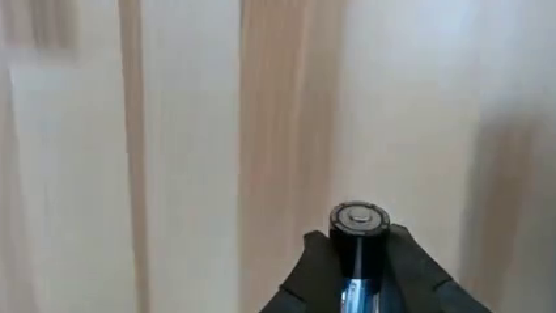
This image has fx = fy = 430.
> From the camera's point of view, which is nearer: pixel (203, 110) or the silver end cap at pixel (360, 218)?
silver end cap at pixel (360, 218)
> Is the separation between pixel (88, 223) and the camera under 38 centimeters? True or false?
True.
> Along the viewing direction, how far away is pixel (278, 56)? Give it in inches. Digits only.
6.1
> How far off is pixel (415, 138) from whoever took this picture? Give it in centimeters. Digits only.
15.6
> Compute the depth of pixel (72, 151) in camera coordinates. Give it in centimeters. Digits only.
16.8
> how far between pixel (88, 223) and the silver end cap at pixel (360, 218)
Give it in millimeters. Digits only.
124
